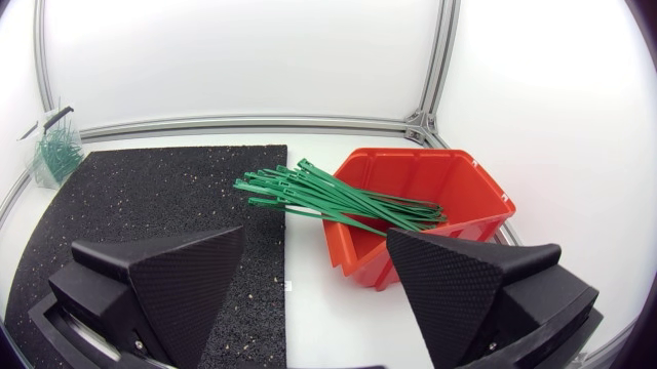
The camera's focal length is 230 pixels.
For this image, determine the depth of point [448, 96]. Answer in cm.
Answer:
49.9 cm
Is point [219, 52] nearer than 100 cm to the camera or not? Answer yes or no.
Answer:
yes
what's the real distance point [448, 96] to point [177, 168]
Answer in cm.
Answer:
64.3 cm
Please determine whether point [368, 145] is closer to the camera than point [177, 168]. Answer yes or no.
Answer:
no
